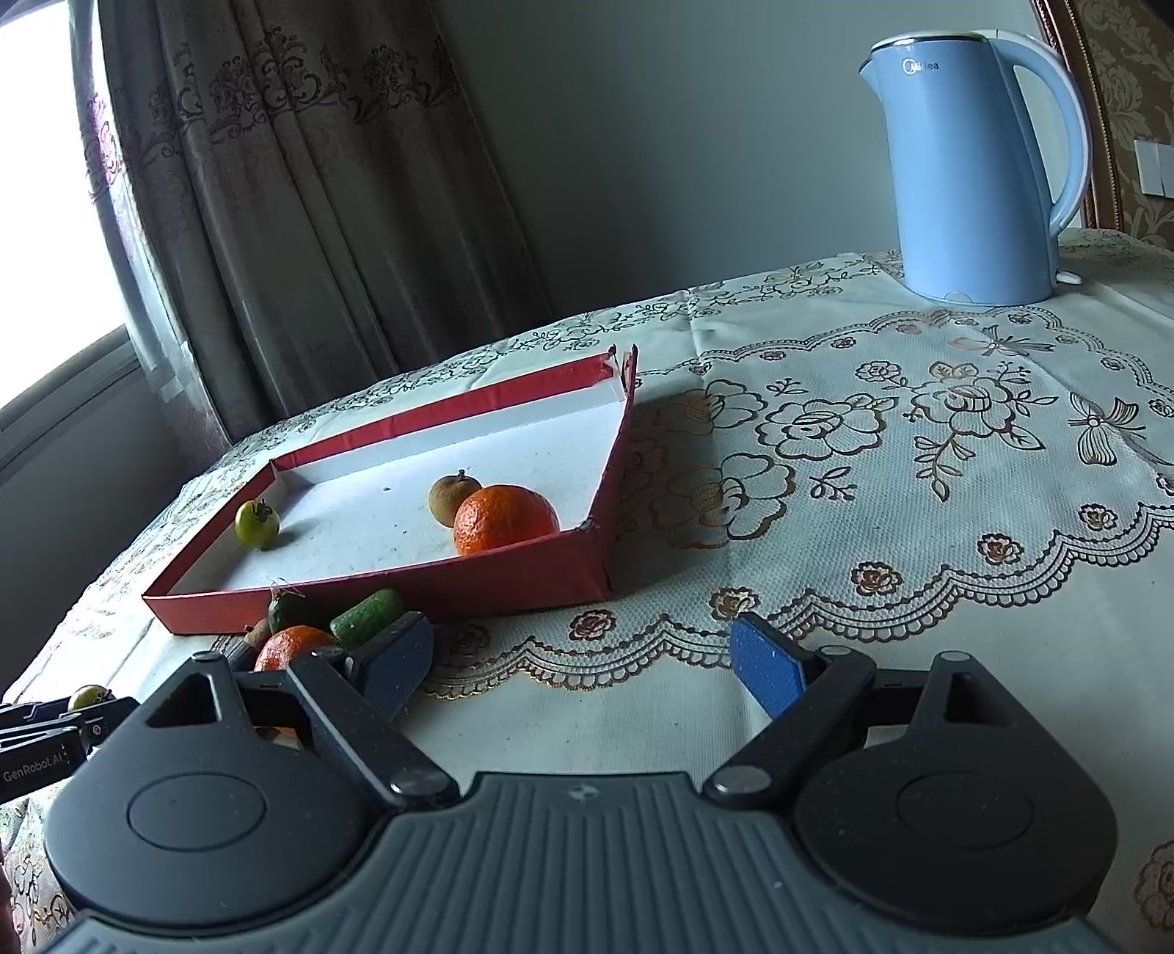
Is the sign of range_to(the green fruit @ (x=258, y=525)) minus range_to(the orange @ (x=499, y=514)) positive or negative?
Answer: Positive
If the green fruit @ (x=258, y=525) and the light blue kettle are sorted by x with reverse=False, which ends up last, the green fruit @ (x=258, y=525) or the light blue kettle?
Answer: The light blue kettle
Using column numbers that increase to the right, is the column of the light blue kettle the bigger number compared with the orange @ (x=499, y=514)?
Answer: Yes
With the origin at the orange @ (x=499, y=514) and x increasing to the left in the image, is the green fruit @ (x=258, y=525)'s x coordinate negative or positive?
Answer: Positive
